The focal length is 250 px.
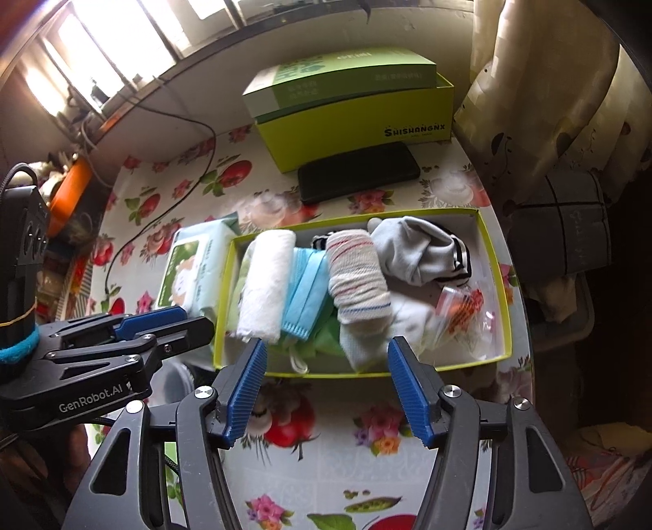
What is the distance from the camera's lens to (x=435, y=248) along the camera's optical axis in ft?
0.64

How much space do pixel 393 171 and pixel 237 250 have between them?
0.725 feet

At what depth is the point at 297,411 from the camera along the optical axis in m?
0.22

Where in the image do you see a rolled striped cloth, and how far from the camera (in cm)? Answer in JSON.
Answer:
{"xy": [356, 277], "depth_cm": 18.1}

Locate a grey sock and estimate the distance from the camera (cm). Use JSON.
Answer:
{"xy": [416, 249], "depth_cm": 19.8}

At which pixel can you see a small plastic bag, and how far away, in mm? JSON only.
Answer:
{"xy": [465, 305], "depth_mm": 180}

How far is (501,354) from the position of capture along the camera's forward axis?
0.572 ft

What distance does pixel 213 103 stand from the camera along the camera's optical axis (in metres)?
0.38

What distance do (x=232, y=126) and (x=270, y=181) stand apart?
0.761ft

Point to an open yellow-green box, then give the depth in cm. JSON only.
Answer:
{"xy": [495, 261], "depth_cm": 19.5}

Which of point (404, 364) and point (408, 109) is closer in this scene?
point (404, 364)

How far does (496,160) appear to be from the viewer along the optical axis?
299mm

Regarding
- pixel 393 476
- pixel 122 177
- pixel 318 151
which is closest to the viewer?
pixel 393 476

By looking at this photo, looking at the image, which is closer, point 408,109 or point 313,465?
point 313,465

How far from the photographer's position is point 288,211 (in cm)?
32.4

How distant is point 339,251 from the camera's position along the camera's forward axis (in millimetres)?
191

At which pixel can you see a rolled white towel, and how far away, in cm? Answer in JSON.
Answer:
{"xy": [265, 285], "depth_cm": 20.0}

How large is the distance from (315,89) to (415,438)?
0.39 metres

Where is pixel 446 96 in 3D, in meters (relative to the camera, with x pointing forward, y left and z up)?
(0.241, -0.161, 0.241)

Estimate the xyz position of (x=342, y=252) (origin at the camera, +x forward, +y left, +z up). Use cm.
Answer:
(19.0, -1.3, 1.9)

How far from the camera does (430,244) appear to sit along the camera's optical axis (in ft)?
0.65

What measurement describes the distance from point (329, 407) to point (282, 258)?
14.6 cm
